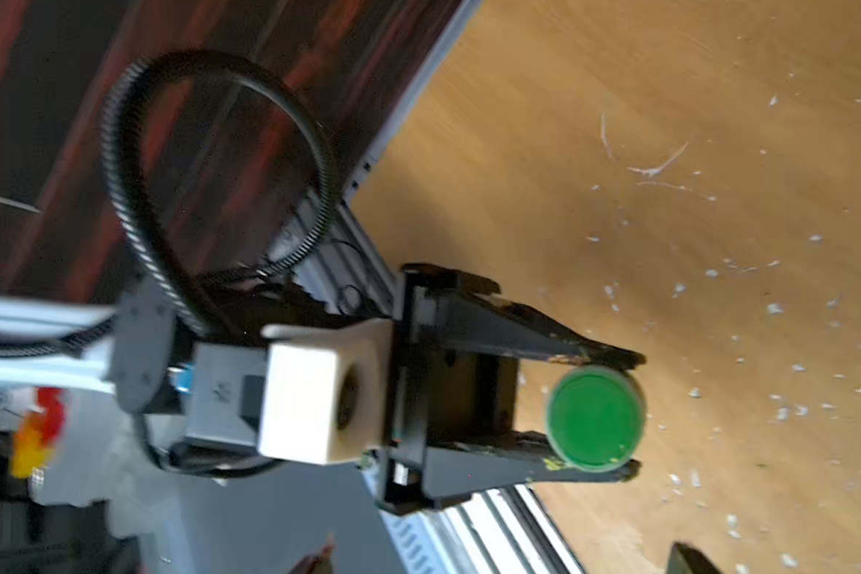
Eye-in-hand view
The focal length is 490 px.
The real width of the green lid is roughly 3.2 centimetres.
